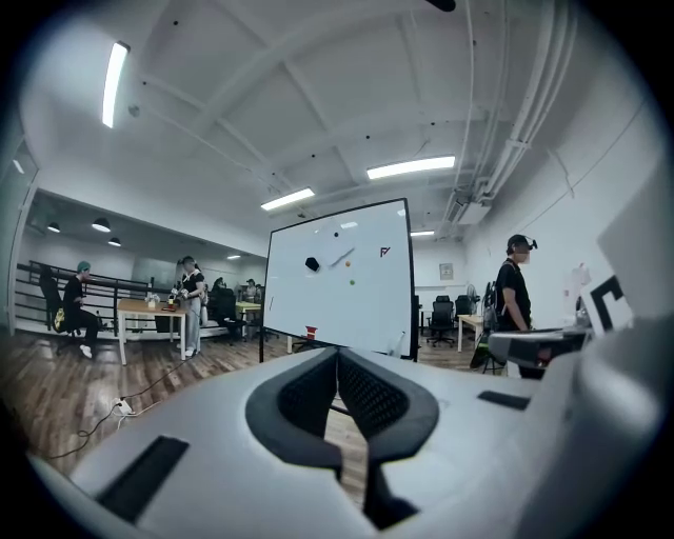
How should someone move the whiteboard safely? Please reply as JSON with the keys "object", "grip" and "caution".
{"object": "whiteboard", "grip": "hold the frame or stand firmly on both sides", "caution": "move it slowly and keep it upright so it does not tip or drop what is on it"}

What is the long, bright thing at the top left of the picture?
It is a light fixture on the ceiling.

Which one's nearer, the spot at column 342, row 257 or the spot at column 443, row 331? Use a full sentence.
Of the spot at column 443, row 331 and the spot at column 342, row 257, the one nearer the lens is the spot at column 342, row 257.

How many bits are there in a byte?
Eight bits

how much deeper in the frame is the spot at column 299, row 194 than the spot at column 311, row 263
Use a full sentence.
The depth gap between the spot at column 311, row 263 and the farther spot at column 299, row 194 is 1.60 metres.

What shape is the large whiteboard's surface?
The whiteboard is rectangular, though the wide-angle lens makes it look a little skewed.

